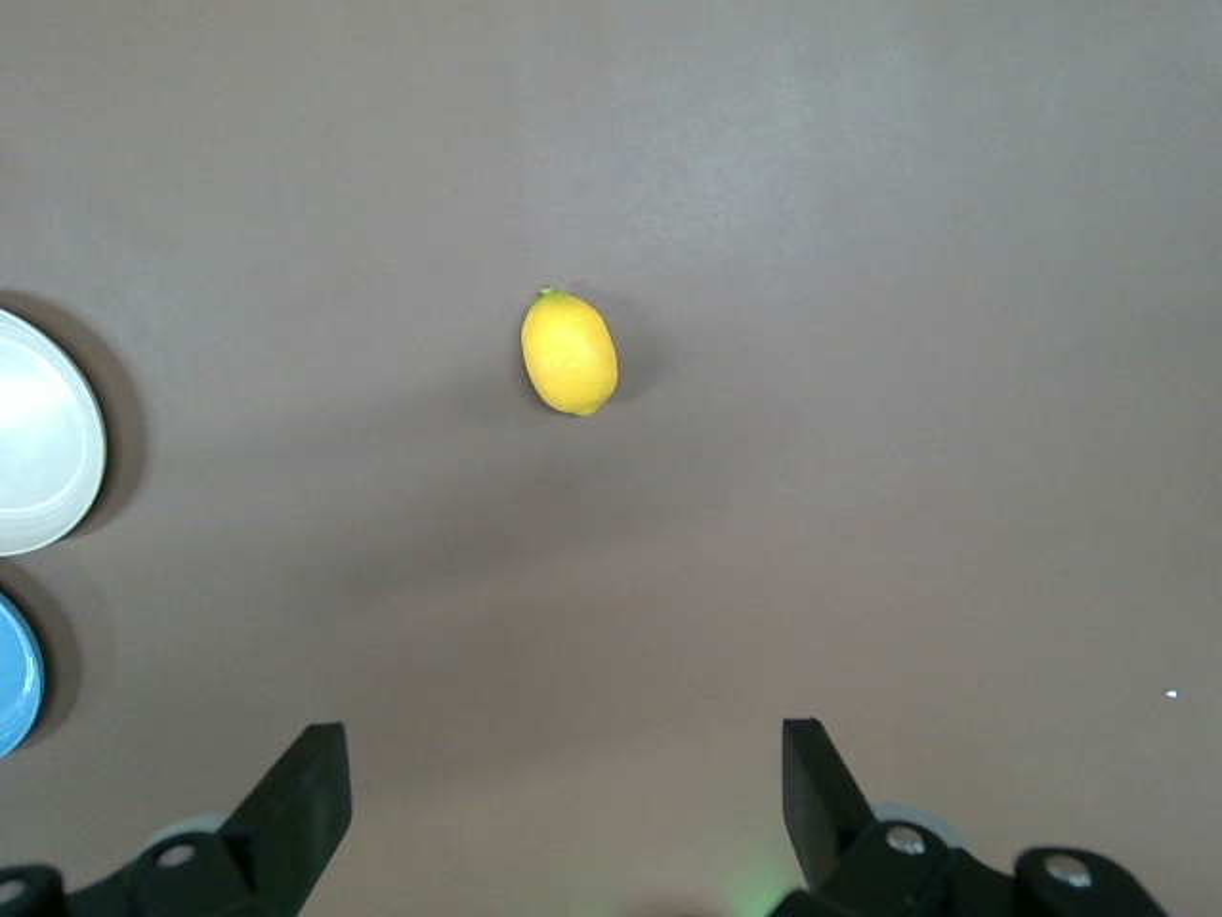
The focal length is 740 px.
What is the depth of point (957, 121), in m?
0.51
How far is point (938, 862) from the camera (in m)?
0.10
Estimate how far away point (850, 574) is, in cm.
59.3
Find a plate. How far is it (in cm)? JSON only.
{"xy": [52, 434], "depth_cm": 55.6}
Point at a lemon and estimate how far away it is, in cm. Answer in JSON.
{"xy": [566, 339], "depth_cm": 48.9}
